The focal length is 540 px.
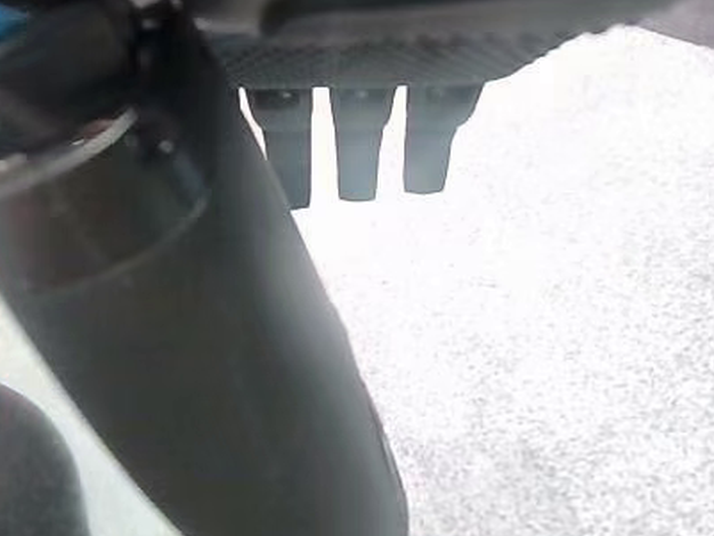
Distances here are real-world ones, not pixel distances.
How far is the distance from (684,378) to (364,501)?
0.455 metres

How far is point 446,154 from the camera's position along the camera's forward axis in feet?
0.411

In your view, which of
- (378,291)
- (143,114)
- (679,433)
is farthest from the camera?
(378,291)

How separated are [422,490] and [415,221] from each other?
322 millimetres

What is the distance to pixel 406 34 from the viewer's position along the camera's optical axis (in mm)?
61

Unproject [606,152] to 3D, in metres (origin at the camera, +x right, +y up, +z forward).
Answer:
(0.281, 0.132, 0.630)

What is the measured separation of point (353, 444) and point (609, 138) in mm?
658

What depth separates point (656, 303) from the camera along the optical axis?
0.499 m

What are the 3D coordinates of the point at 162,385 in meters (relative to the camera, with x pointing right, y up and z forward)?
(-0.022, -0.013, 0.060)

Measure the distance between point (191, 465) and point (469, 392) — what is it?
47.0 cm

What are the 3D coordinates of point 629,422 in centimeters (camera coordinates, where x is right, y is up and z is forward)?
(21.0, -12.0, 44.7)

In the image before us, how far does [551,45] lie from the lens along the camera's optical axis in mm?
65

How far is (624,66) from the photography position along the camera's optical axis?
70.1 centimetres

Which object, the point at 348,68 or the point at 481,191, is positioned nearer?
the point at 348,68

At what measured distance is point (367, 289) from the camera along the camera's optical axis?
639 mm

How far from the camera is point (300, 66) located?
0.068 meters

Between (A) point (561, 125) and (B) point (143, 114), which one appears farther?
(A) point (561, 125)

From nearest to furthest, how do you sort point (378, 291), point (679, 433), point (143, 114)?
point (143, 114) → point (679, 433) → point (378, 291)

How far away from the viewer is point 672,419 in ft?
1.436

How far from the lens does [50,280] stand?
0.172ft

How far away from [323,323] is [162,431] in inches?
0.93

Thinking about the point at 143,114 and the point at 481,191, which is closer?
the point at 143,114

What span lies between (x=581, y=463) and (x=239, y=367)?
44.2 centimetres
